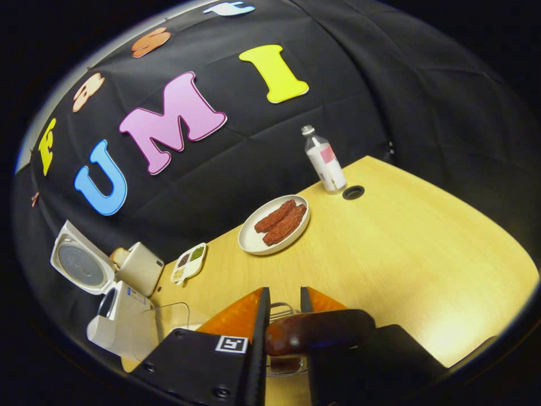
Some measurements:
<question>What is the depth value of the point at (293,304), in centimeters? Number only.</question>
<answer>24.5</answer>
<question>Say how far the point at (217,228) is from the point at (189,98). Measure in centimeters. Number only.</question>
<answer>56.3</answer>
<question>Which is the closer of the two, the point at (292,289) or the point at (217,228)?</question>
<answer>point at (292,289)</answer>
